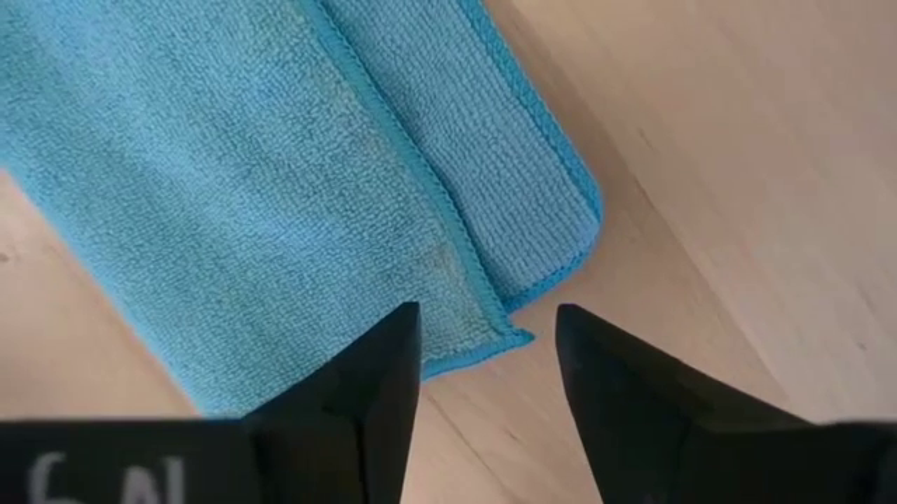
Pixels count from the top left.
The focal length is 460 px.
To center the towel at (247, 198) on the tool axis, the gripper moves 77 mm left and 20 mm up.
